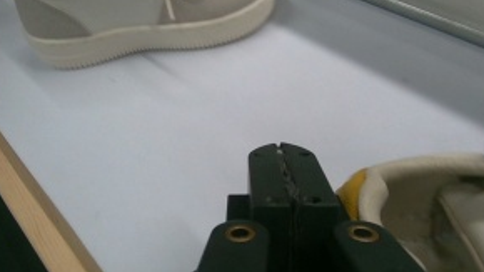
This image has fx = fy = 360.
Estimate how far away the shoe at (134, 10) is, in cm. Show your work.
True size ~ 15.1 cm
Edge pixels: (19, 10), (271, 10)
Size in pixels = 271 - 19 = 252 px
Distance from the camera = focal length * true size / size in pixels = 360 * 15.1 / 252 = 21.6 cm
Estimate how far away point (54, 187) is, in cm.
18.0
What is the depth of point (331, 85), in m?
0.210
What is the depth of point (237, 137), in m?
0.192
